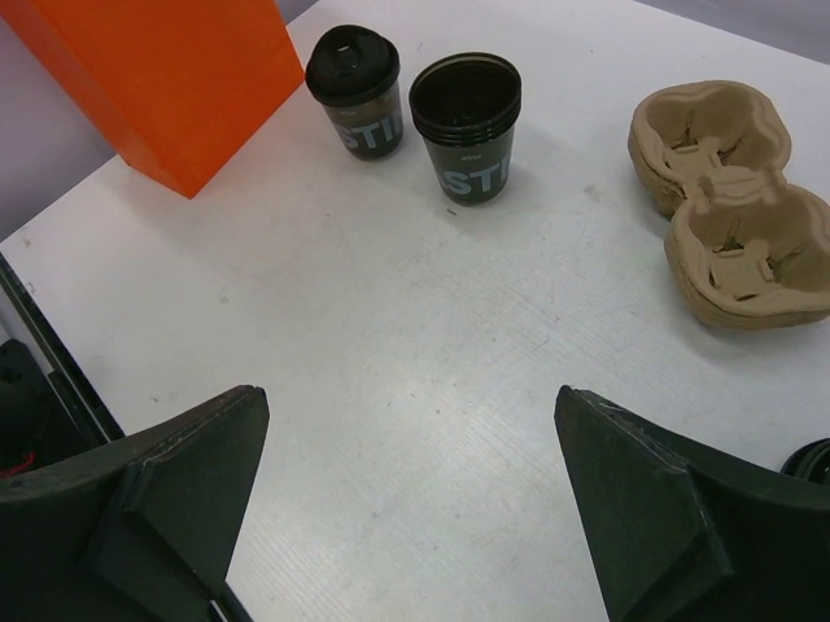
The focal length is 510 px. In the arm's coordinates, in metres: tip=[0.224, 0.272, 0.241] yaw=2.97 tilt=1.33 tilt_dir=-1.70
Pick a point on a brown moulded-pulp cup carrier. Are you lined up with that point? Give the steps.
Brown moulded-pulp cup carrier: pixel (747, 240)
Going straight down, the gripper lands at: (466, 485)
Offset right in the picture: about 0.226 m
Offset up in the picture: about 0.170 m
Picture right, in the arm's axes = (cos(yaw), sin(yaw)) = (cos(2.97), sin(2.97)) = (-0.985, 0.171)
Picture up, in the arm's axes = (-sin(yaw), cos(yaw)) = (-0.171, -0.985)
Move = offset right * picture right + offset up * picture up = 0.226 * (-0.985, 0.171) + 0.170 * (-0.171, -0.985) = (-0.252, -0.129) m
New position = tip + move = (0.224, 0.272) + (-0.252, -0.129) = (-0.028, 0.143) m
Distance to move = sqrt((-0.252)^2 + (-0.129)^2) = 0.283 m
Lined up (within 0.02 m)? 0.283 >= 0.02, so no
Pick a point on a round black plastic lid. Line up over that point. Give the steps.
Round black plastic lid: pixel (353, 68)
Going straight down, the gripper lands at: (466, 485)
Offset right in the picture: about -0.075 m
Offset up in the picture: about 0.340 m
Picture right, in the arm's axes = (cos(yaw), sin(yaw)) = (cos(2.97), sin(2.97)) = (-0.985, 0.171)
Picture up, in the arm's axes = (-sin(yaw), cos(yaw)) = (-0.171, -0.985)
Move = offset right * picture right + offset up * picture up = -0.075 * (-0.985, 0.171) + 0.340 * (-0.171, -0.985) = (0.016, -0.348) m
New position = tip + move = (0.224, 0.272) + (0.016, -0.348) = (0.240, -0.076) m
Distance to move = sqrt(0.016^2 + (-0.348)^2) = 0.348 m
Lined up before moving (within 0.02 m)? 0.348 >= 0.02, so no
